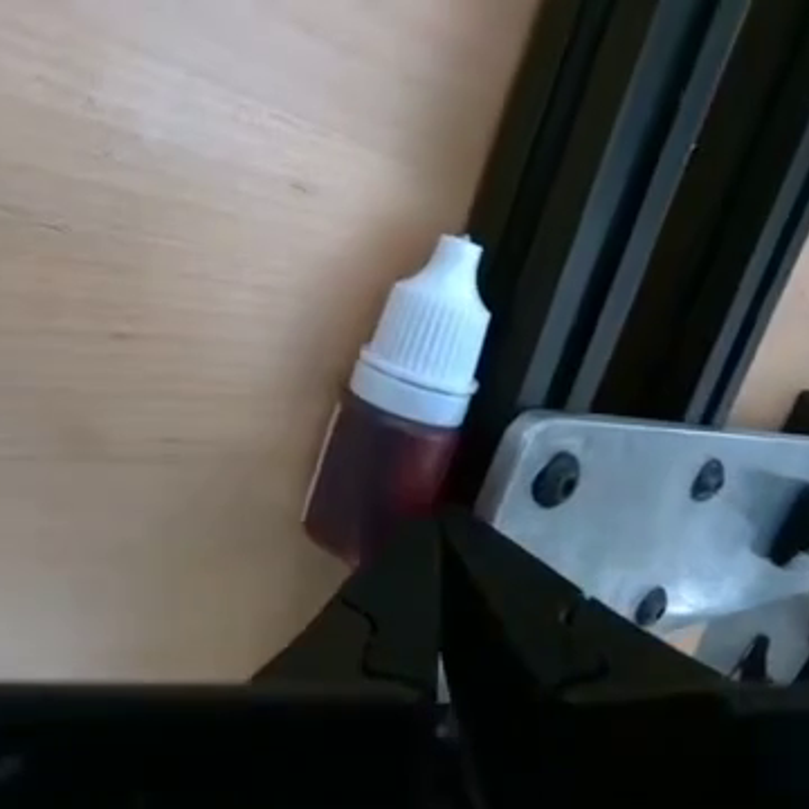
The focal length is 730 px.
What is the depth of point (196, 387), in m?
0.101
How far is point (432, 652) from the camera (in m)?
0.063
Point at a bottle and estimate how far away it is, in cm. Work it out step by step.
Position in the image: (387, 452)
Endpoints: (348, 561), (462, 237)
Size in pixels = √((462 − 348)² + (561 − 237)²) = 343 px
Actual size ≈ 5.2 cm
Depth = focal length × actual size / size in pixels = 730 × 5.2 / 343 = 11.1 cm
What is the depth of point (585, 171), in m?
0.110
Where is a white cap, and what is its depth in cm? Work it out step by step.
Position in the image: (412, 378)
Endpoints: (399, 414), (473, 243)
Size in pixels = √((473 − 399)² + (414 − 243)²) = 186 px
Actual size ≈ 2.8 cm
Depth = focal length × actual size / size in pixels = 730 × 2.8 / 186 = 11.0 cm
